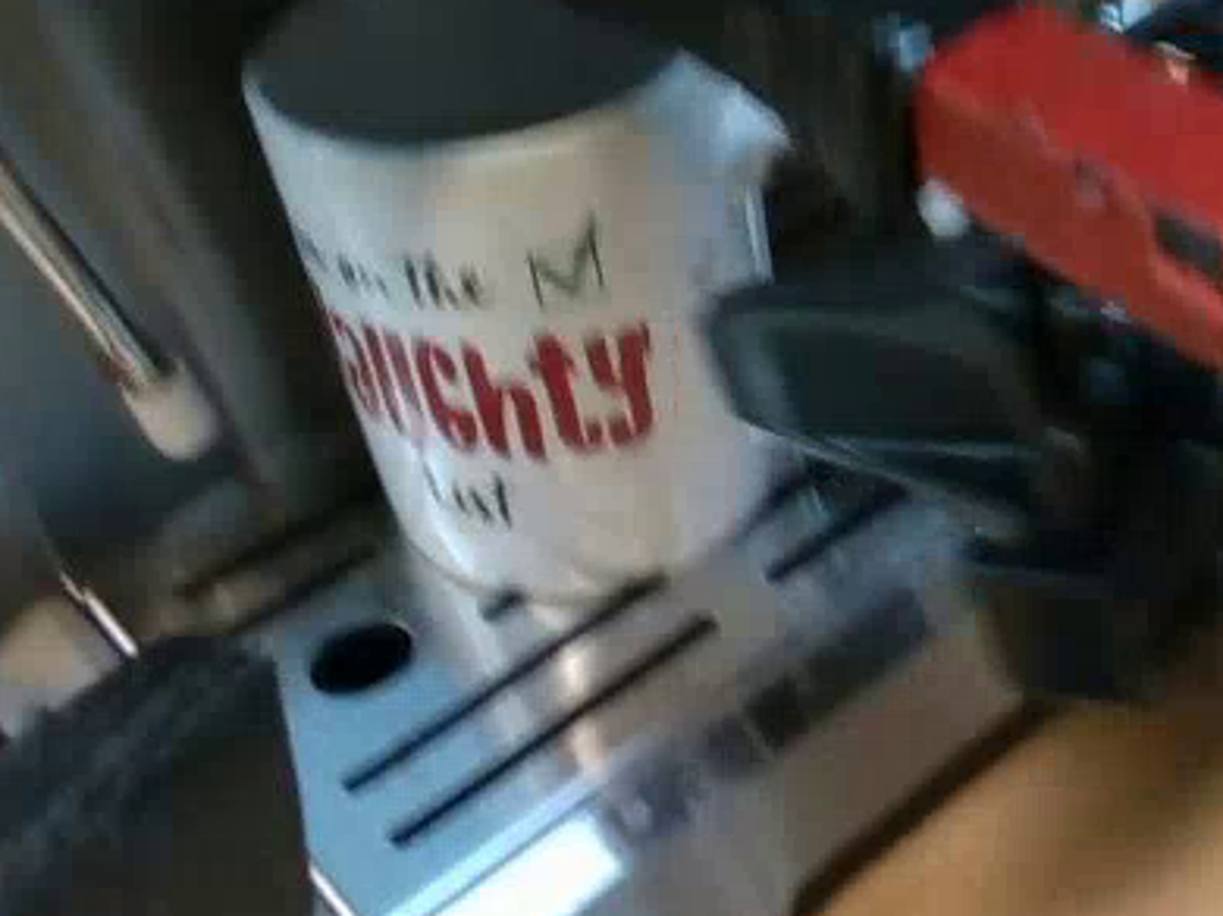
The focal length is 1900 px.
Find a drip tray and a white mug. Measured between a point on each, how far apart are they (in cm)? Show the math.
Drip tray: pixel (578, 810), depth: about 31.2 cm
White mug: pixel (522, 189), depth: about 29.5 cm
Difference in the image plane: about 10.1 cm
Depth difference = 31.2 - 29.5 = 1.7 cm
Straight-line distance = sqrt(difference in the image plane^2 + depth difference^2) = sqrt(10.1^2 + 1.7^2) = 10.2 cm
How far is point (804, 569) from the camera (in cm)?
34.8
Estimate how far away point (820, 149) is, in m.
0.222
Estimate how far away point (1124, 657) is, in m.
0.225
